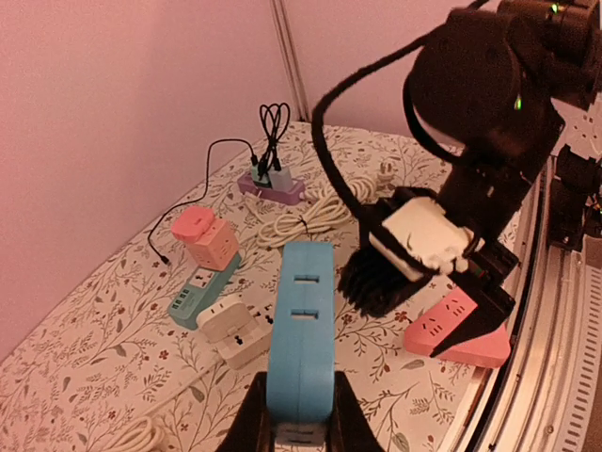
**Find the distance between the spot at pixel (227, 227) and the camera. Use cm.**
Depth: 49.3 centimeters.

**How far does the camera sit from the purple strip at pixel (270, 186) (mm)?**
638 millimeters.

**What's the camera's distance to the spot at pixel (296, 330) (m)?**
Close to 0.079 meters.

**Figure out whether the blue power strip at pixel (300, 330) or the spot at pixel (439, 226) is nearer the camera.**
I'd say the blue power strip at pixel (300, 330).

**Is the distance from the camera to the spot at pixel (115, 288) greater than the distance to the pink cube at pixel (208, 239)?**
Yes.

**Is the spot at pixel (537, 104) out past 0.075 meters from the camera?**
Yes.

